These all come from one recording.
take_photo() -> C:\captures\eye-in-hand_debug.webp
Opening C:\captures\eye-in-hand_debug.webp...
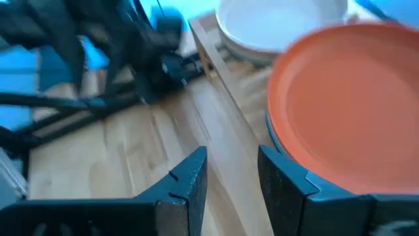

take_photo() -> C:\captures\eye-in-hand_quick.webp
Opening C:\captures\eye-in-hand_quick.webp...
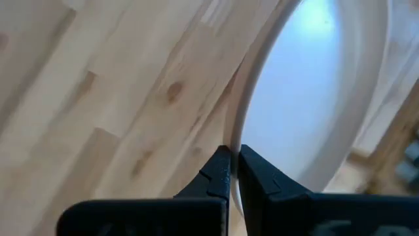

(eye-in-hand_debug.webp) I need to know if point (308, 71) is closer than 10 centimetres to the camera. No.
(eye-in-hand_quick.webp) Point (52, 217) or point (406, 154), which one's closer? Of point (406, 154) and point (52, 217), the shallower in depth is point (406, 154).
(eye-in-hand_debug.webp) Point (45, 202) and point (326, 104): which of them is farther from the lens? In terms of distance to the camera, between point (45, 202) and point (326, 104) the larger belongs to point (326, 104).
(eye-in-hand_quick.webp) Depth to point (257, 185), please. The camera sees point (257, 185) at a depth of 7.0 centimetres.
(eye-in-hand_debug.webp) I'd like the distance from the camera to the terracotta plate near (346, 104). From where the picture was taken, the terracotta plate near (346, 104) is about 22.3 centimetres away.
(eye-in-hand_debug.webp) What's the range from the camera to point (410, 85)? The depth of point (410, 85) is 22.1 centimetres.
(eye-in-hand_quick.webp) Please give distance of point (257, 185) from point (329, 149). From point (257, 185) to point (329, 149) it is 15.3 centimetres.
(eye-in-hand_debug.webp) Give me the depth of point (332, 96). Seen from the camera, point (332, 96) lies at a depth of 22.7 centimetres.
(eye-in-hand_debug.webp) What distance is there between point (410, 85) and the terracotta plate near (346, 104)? The straight-line distance between point (410, 85) and the terracotta plate near (346, 104) is 6.9 centimetres.
